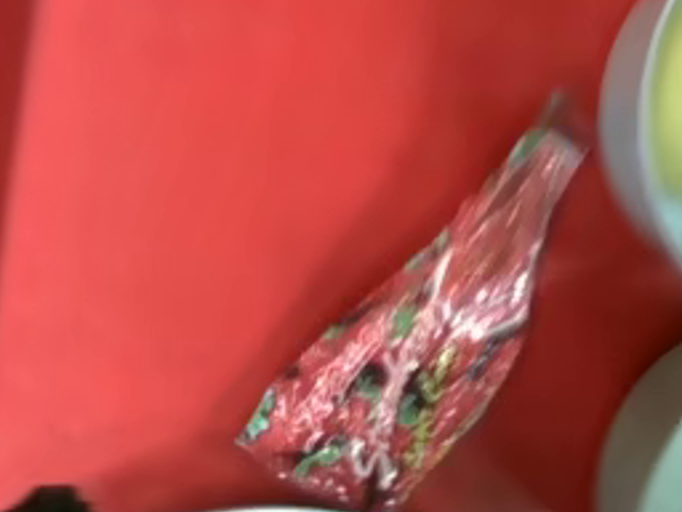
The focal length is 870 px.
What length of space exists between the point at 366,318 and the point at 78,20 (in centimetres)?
11.0

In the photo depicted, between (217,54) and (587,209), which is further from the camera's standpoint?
(587,209)

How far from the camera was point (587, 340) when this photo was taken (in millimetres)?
271

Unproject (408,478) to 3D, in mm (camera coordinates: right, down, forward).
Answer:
(21, 67, 262)

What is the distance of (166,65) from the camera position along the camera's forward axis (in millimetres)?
234

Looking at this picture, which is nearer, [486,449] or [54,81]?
[54,81]

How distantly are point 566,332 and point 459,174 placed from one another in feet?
0.203

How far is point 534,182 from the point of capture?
0.247 m

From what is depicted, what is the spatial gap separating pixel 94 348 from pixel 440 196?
0.341 ft

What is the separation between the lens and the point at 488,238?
250 millimetres

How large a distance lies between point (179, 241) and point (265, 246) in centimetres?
2.3

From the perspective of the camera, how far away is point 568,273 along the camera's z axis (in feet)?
0.871

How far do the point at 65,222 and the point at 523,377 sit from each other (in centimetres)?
14.0

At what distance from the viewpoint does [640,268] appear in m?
0.269

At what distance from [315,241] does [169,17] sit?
0.071 meters

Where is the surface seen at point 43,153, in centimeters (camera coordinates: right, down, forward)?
(-7.4, -2.6, 23.3)

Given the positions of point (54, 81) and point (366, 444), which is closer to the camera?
point (54, 81)

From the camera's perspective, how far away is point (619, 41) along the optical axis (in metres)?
0.245

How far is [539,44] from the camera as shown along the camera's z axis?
25.2 cm

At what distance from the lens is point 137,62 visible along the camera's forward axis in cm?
23.3

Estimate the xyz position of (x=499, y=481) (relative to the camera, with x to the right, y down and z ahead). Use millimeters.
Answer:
(51, 71, 273)
